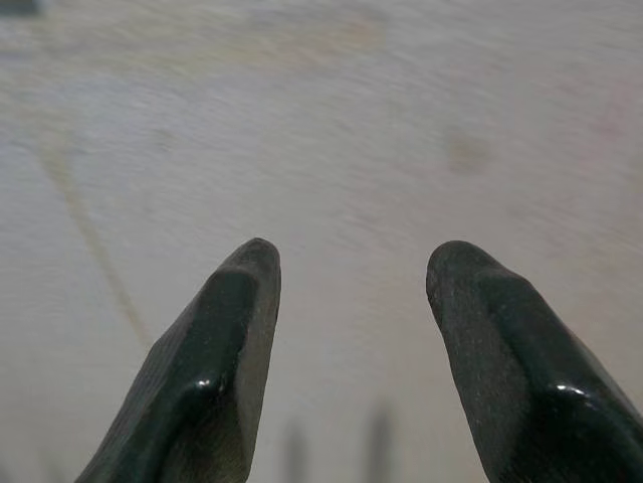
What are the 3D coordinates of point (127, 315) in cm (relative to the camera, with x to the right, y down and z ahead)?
(-10.3, 4.1, 21.6)

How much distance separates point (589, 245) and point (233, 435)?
0.133 meters

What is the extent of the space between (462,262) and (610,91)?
7.2cm

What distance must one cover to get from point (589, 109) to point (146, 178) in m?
0.154

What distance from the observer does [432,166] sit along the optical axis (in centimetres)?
13.6

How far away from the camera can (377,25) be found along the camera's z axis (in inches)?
4.53

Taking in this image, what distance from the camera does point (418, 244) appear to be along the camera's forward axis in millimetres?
154

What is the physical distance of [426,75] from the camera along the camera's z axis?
0.393 ft

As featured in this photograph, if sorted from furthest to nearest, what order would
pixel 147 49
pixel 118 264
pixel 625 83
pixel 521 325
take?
pixel 118 264 → pixel 147 49 → pixel 625 83 → pixel 521 325

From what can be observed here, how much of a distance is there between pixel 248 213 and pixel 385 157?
5.8 cm

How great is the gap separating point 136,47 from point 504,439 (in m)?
0.145

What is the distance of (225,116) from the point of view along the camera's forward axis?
0.139 metres

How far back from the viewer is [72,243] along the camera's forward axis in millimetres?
193

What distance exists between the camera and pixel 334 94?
0.421ft

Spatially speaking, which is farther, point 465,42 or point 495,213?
point 495,213

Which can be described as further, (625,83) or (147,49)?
(147,49)

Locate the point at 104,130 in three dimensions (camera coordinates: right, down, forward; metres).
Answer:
(-0.081, -0.040, 0.152)

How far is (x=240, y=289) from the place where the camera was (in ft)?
0.236

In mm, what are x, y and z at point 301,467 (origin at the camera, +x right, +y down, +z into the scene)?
(-13, 153, 271)

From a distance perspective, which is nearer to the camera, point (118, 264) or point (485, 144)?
point (485, 144)

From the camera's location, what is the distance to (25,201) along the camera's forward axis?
0.183 meters

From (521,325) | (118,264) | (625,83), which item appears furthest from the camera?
(118,264)

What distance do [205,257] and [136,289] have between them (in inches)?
1.96
